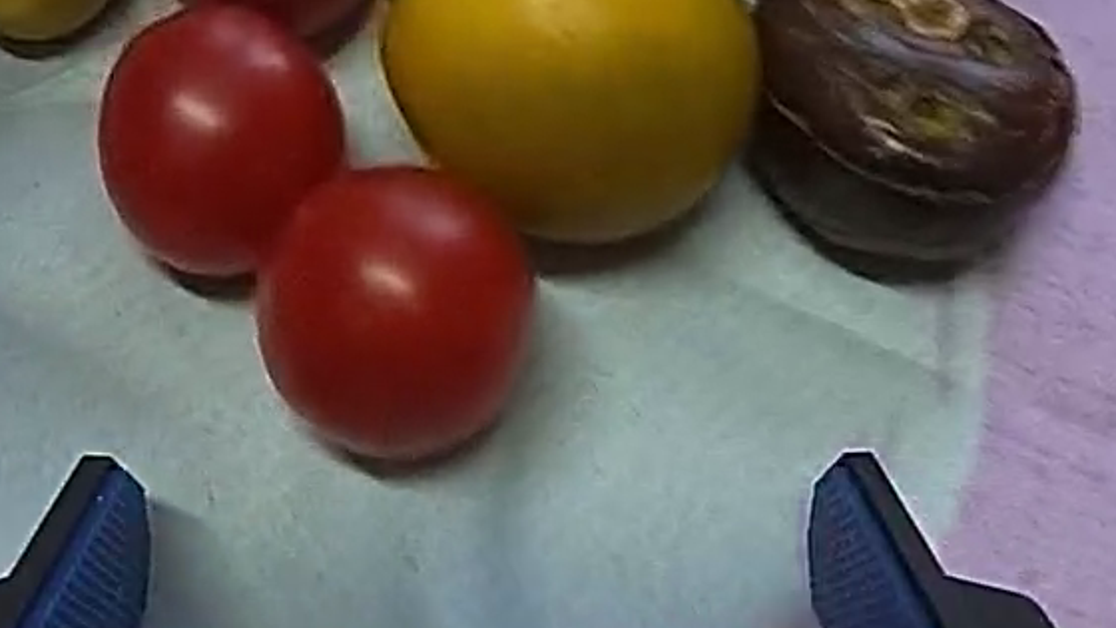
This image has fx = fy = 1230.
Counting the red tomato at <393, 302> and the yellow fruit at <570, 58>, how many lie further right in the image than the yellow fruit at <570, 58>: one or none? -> none
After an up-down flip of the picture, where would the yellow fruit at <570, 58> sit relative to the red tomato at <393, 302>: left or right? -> right
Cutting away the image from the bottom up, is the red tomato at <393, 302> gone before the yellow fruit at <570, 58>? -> yes
